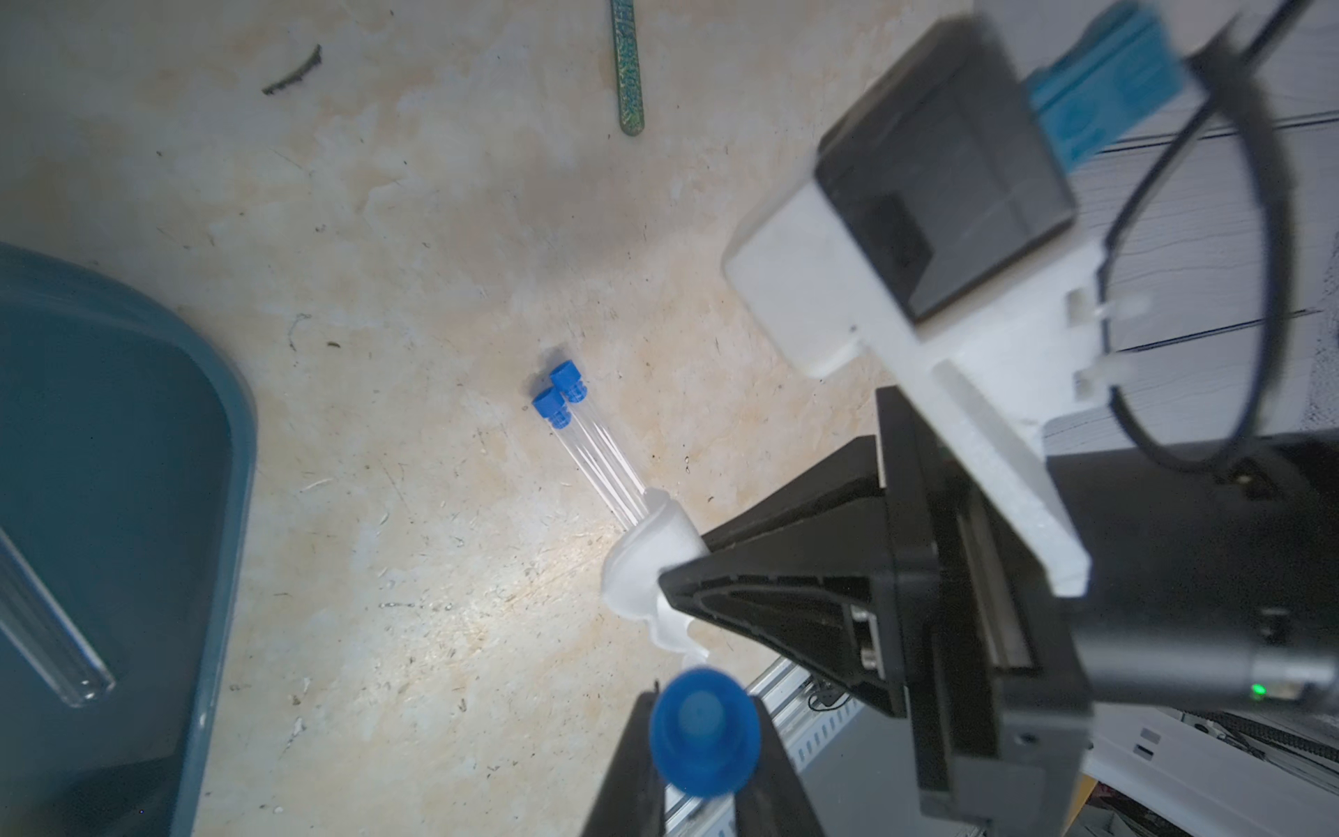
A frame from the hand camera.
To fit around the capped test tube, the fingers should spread 1.8 centimeters.
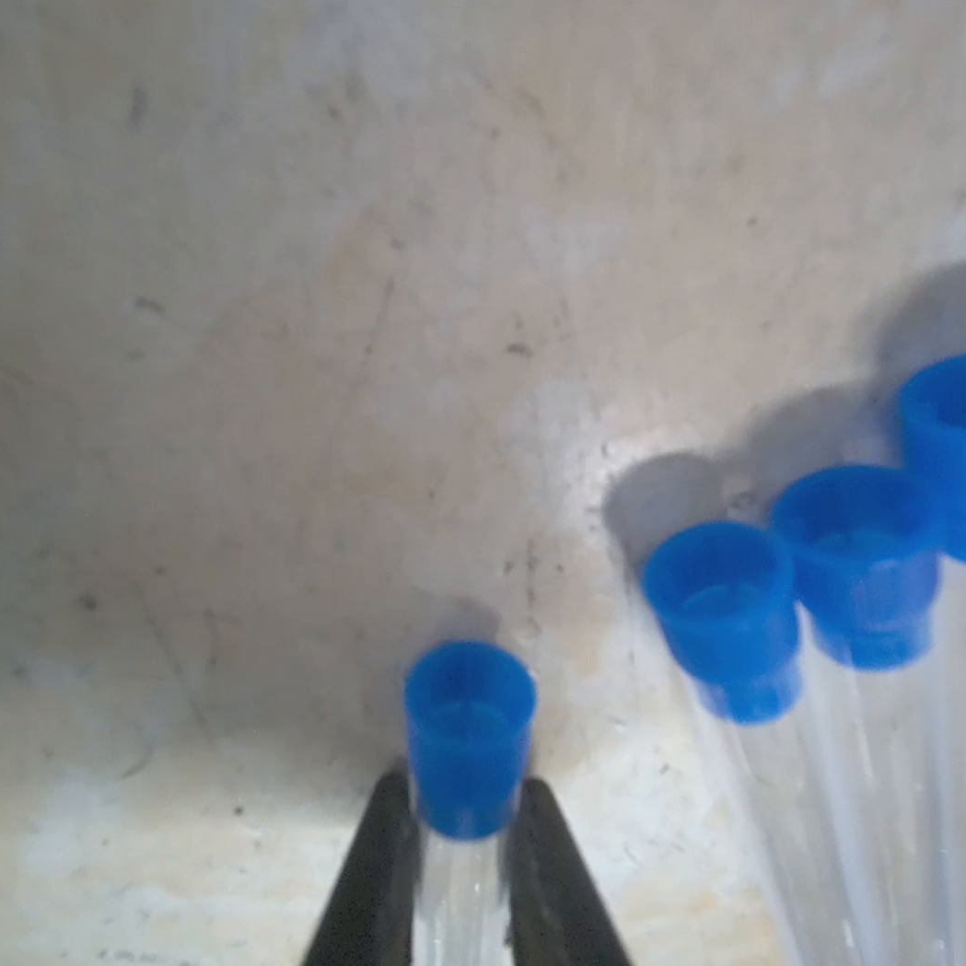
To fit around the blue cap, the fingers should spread 1.5 centimeters.
